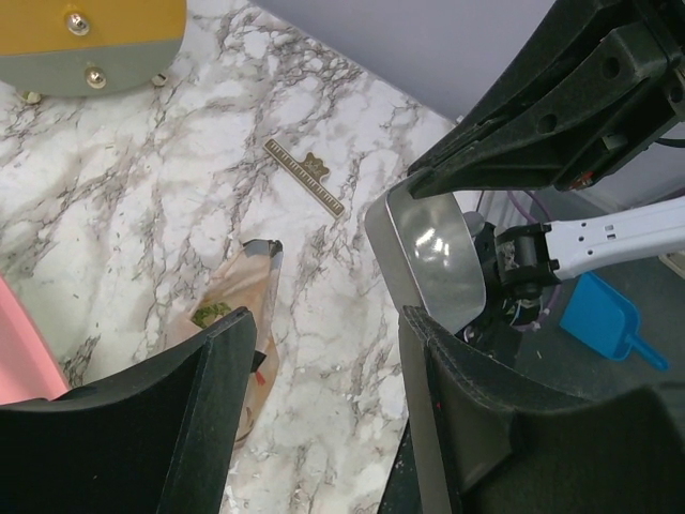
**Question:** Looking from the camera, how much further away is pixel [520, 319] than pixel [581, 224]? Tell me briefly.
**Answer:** Around 13.1 cm, I think.

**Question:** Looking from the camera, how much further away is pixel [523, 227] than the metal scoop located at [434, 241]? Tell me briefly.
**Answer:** Around 28.0 cm, I think.

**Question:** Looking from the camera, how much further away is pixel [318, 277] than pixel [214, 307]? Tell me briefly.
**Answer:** Around 23.4 cm, I think.

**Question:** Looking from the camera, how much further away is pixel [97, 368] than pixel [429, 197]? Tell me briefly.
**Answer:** Around 20.6 cm, I think.

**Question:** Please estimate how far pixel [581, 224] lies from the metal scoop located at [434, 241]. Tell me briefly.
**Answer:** Roughly 33.3 cm in a straight line.

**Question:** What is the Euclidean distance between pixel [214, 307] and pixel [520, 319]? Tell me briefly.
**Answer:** Approximately 46.3 cm.

